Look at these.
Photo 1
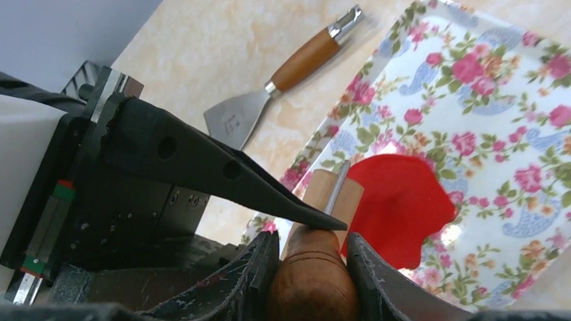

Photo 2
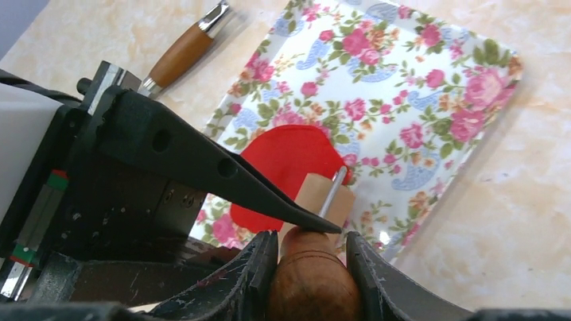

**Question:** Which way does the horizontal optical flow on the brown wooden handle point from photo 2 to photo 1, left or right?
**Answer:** Right.

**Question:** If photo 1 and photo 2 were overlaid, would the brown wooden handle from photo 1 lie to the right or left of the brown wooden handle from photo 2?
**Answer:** Right.

